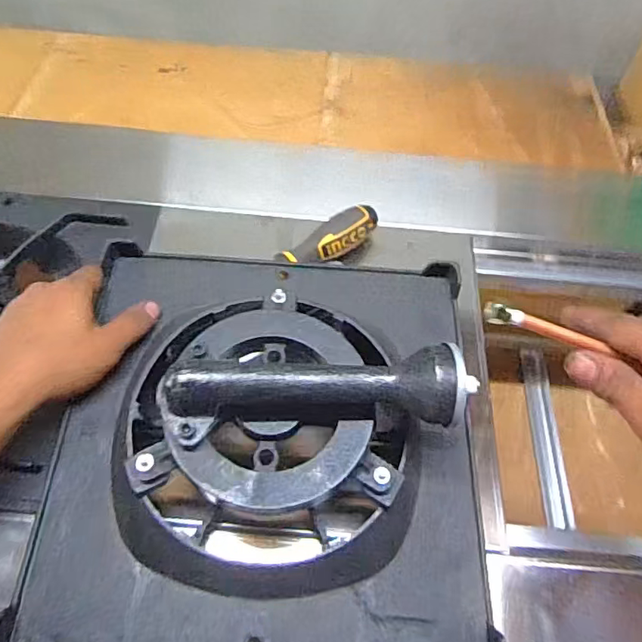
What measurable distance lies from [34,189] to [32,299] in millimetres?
207

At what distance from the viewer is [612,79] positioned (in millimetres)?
1167

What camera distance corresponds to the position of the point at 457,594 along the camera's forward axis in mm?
344

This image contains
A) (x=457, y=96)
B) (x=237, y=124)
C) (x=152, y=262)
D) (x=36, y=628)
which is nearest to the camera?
(x=36, y=628)

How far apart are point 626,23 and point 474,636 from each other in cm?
122.4

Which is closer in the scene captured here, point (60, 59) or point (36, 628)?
point (36, 628)

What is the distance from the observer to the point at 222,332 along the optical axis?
1.169 ft

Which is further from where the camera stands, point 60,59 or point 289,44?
point 289,44

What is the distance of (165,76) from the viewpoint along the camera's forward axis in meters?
1.088

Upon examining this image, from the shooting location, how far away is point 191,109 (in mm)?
1030

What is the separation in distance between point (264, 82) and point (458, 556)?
1.004 meters

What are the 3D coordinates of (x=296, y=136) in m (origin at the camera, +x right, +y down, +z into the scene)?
(-0.047, -0.358, 1.031)

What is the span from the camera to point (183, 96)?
1053 millimetres

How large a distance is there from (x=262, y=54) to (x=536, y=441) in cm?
97.4

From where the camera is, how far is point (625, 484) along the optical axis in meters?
0.702

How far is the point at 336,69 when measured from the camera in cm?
112.9

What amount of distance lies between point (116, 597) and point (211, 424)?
0.415ft

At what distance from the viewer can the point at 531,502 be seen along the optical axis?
2.293 ft

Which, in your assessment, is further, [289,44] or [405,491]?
[289,44]

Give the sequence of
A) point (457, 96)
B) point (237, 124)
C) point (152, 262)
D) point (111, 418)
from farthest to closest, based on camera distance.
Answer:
point (457, 96) → point (237, 124) → point (152, 262) → point (111, 418)

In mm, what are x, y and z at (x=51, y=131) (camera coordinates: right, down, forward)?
(-273, -192, 536)

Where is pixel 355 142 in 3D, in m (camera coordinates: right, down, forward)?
(0.068, -0.352, 1.050)

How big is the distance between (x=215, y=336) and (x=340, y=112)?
33.33 inches
